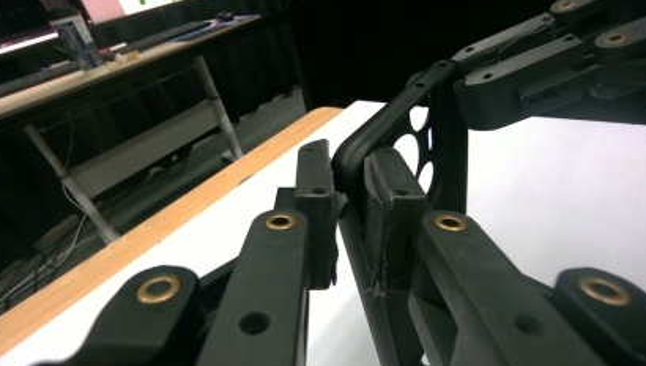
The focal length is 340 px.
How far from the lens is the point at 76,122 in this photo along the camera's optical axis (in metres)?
1.613

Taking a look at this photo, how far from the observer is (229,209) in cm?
42.6

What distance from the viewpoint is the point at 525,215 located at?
1.025 feet

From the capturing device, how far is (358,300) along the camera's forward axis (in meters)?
0.276

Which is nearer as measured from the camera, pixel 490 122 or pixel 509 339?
pixel 509 339

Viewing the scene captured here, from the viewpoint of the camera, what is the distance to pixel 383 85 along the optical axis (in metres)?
1.396

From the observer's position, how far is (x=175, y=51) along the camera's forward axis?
1.068 metres

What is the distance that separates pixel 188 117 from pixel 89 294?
155.0cm

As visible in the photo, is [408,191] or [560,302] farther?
[408,191]

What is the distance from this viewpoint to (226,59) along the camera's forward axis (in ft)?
7.394

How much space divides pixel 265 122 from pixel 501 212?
7.128 feet

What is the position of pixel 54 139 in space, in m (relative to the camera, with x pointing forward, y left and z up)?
(1.520, 1.206, 0.195)

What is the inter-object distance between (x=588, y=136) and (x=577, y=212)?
0.135 metres

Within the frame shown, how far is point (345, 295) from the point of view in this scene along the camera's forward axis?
283mm

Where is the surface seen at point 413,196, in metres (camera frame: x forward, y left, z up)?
(0.081, -0.021, -0.003)

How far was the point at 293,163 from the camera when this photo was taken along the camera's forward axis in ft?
1.589

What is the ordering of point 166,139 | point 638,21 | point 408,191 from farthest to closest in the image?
point 166,139 → point 638,21 → point 408,191

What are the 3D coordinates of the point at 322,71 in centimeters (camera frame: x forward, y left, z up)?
(148.9, 0.4, 48.3)

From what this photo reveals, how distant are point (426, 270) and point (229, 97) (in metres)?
2.449

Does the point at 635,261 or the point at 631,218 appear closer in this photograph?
the point at 635,261

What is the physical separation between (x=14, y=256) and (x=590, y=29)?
227.1 cm

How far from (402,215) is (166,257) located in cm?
35.4

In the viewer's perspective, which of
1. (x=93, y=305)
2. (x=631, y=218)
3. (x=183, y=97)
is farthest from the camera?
(x=183, y=97)
